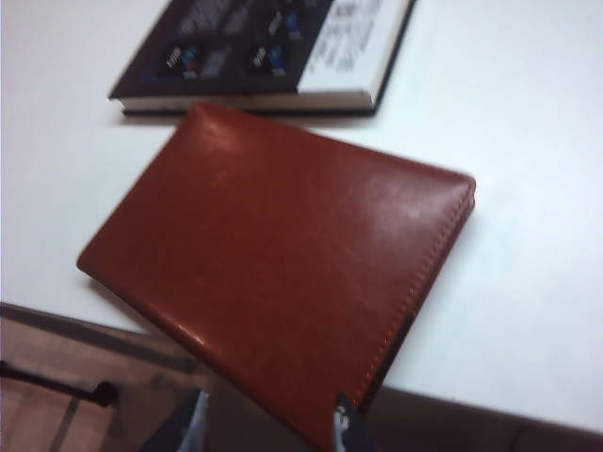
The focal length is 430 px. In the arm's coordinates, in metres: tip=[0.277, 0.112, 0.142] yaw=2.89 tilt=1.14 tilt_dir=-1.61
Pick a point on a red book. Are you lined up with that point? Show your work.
Red book: at (283, 283)
Going straight down, the gripper lands at: (398, 441)
Offset right in the picture ~ -0.048 m
Offset up in the picture ~ 0.071 m
Picture right, in the arm's axes = (cos(yaw), sin(yaw)) = (cos(2.89), sin(2.89)) = (-0.969, 0.249)
Picture up, in the arm's axes = (-sin(yaw), cos(yaw)) = (-0.249, -0.969)
Move = offset right * picture right + offset up * picture up = -0.048 * (-0.969, 0.249) + 0.071 * (-0.249, -0.969) = (0.029, -0.081) m
Goal = tip + move = (0.277, 0.112) + (0.029, -0.081) = (0.306, 0.031) m
Distance to move = sqrt(0.029**2 + (-0.081)**2) = 0.086 m
Lined up (within 0.02 m)? 0.086 >= 0.02, so no
